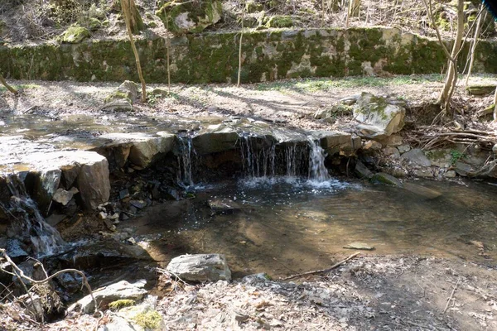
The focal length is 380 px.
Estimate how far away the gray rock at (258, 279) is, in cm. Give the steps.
Opposite edges: (241, 279), (270, 277)
Actual size ~ 31.1 cm
Size in the image = sqrt((270 - 241)**2 + (279 - 277)**2) = 29 px
Depth = focal length * actual size / size in the image = 380 * 31.1 / 29 = 407.5 cm
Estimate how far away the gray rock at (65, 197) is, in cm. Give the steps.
Opposite edges: (54, 192), (78, 192)
Actual size ~ 32.3 cm
Size in the image = 78 - 54 = 24 px
Depth = focal length * actual size / size in the image = 380 * 32.3 / 24 = 511.4 cm
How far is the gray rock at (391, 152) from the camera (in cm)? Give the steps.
Opposite edges: (382, 150), (399, 153)
Actual size ~ 40.2 cm
Size in the image = sqrt((399 - 382)**2 + (153 - 150)**2) = 17 px
Depth = focal length * actual size / size in the image = 380 * 40.2 / 17 = 898.6 cm
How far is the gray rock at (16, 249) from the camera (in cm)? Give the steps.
Opposite edges: (5, 248), (26, 248)
Actual size ~ 26.4 cm
Size in the image = 26 - 5 = 21 px
Depth = focal length * actual size / size in the image = 380 * 26.4 / 21 = 477.7 cm
